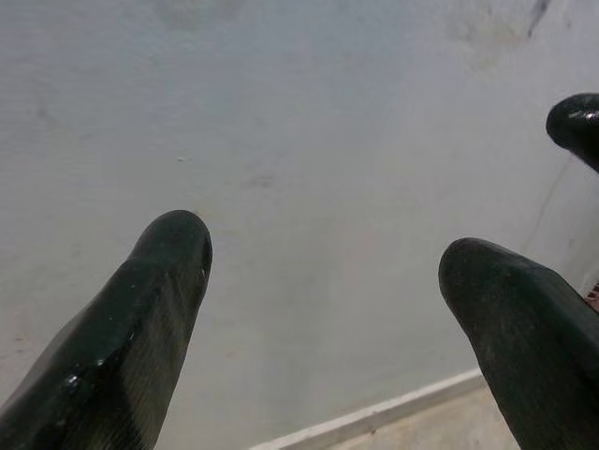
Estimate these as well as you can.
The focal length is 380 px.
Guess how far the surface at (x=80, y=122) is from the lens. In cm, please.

29 cm

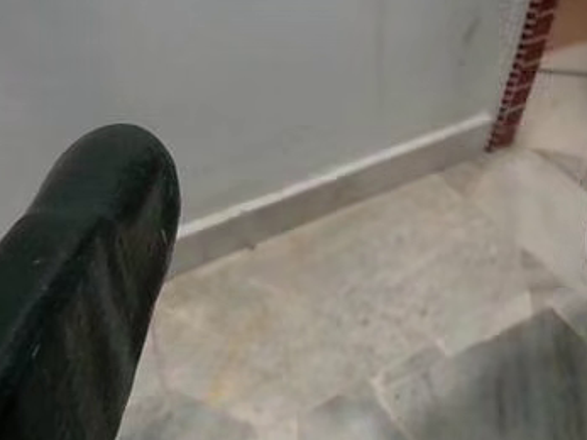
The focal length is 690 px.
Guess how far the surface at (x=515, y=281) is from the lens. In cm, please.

109 cm

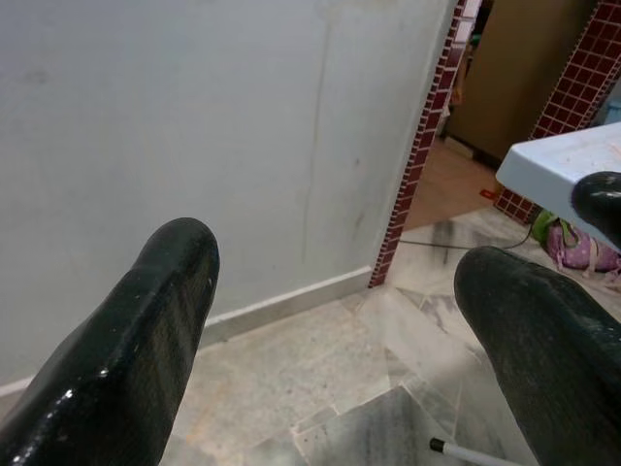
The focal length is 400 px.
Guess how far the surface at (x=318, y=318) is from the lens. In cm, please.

116 cm

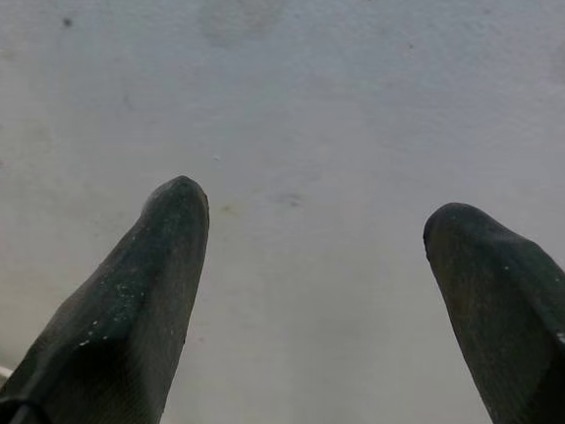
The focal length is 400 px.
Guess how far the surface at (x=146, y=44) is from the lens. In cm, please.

34 cm

